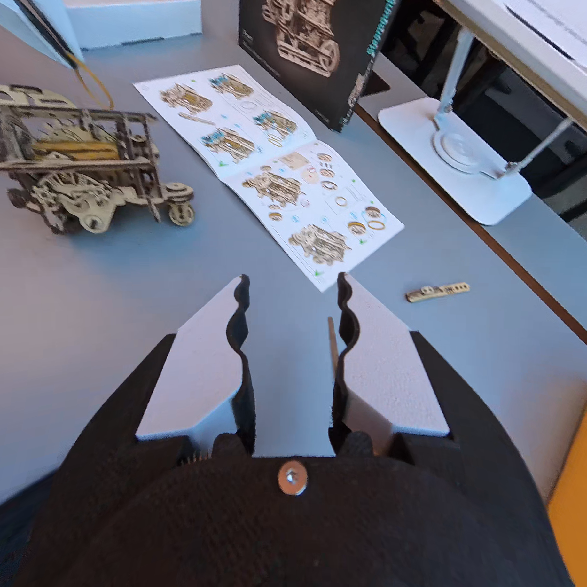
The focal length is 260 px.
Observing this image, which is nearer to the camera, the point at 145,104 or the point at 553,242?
the point at 145,104

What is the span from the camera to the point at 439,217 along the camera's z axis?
1.045ft

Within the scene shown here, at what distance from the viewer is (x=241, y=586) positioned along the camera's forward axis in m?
0.037

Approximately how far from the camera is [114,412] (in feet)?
0.217

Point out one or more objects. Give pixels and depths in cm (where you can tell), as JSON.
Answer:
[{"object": "band", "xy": [96, 88]}, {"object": "thin wooden stick", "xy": [332, 343], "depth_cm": 21.7}, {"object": "yellow bin", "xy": [581, 489], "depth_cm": 19.3}, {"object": "white tray", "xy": [132, 21], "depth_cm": 30.1}]

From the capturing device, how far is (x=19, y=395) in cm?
15.6

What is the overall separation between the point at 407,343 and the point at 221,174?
0.246 meters

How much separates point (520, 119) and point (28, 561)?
1424 millimetres

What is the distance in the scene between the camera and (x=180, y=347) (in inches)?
3.40

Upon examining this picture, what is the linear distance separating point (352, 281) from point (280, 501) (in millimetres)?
94

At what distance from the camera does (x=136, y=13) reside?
0.977 ft

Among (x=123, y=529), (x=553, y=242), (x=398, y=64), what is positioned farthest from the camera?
(x=398, y=64)

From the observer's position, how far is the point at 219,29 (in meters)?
0.370

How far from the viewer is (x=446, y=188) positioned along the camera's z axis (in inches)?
13.36

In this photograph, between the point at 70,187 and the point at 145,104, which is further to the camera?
the point at 145,104

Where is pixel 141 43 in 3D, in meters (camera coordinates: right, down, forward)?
(-0.182, -0.298, 0.318)

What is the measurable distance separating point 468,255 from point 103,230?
365 millimetres

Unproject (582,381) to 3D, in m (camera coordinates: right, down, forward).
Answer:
(0.304, 0.093, 0.265)
